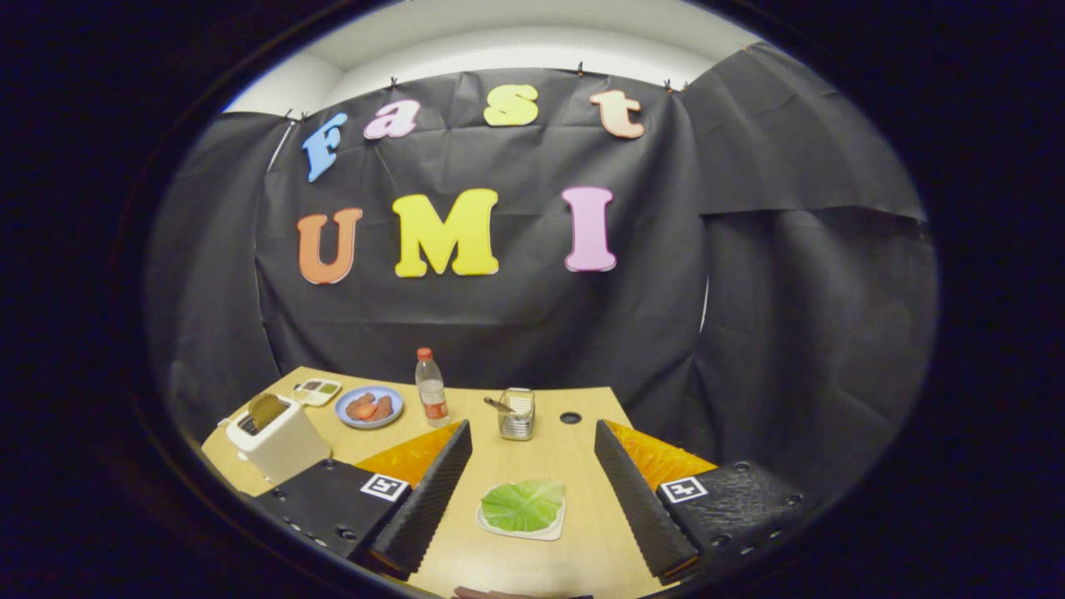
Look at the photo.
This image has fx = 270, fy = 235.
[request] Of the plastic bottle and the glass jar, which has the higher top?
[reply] It's the plastic bottle.
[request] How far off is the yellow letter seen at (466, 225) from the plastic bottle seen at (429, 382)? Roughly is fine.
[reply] My estimate is 55cm.
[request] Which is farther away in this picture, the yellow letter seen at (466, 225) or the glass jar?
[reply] The yellow letter is more distant.
